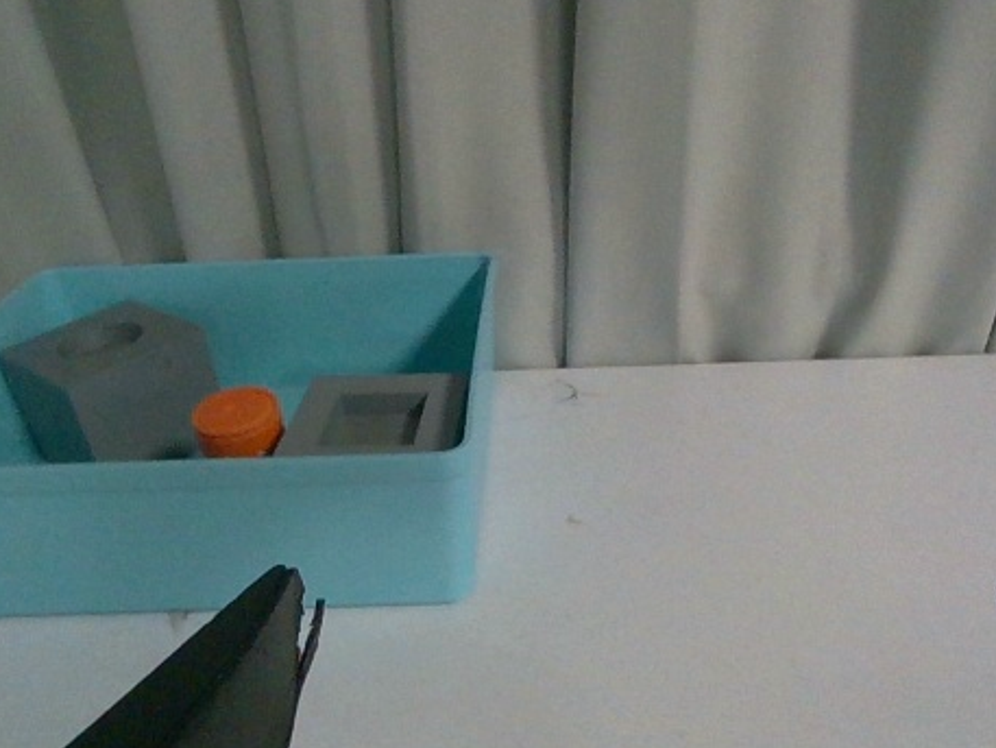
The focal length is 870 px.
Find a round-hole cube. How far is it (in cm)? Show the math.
Location: (107, 376)
Edges: (7, 388), (215, 377)
Size in pixels = sqrt((215 - 7)^2 + (388 - 377)^2) = 208 px
True size: about 12.4 cm
Depth = focal length * true size / size in pixels = 870 * 12.4 / 208 = 51.9 cm
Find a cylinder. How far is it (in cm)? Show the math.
Location: (234, 421)
Edges: (192, 421), (282, 421)
Size in pixels = 282 - 192 = 90 px
True size: about 4.6 cm
Depth = focal length * true size / size in pixels = 870 * 4.6 / 90 = 44.5 cm
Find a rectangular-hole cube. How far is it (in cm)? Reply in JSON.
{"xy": [371, 415], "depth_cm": 46.8}
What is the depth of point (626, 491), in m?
0.525
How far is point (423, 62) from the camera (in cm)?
51.5
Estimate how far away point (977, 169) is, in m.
0.559
